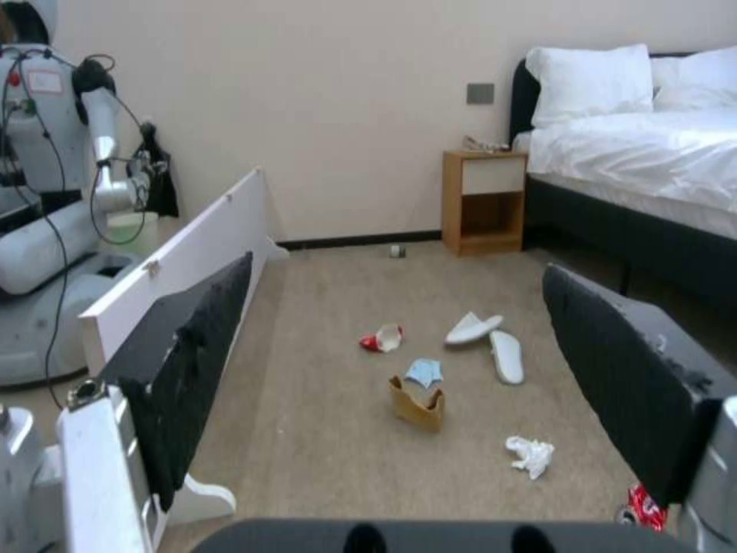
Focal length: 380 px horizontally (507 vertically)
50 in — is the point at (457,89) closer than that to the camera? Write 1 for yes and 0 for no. 0
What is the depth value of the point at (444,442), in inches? Approximately 39.6 in.
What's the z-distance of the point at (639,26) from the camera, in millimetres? Roughly 2336 mm from the viewpoint.
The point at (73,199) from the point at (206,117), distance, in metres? About 0.885 m apart.
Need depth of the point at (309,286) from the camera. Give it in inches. It's about 75.7 in away.
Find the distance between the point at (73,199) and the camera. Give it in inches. I'd estimate 56.6 in.
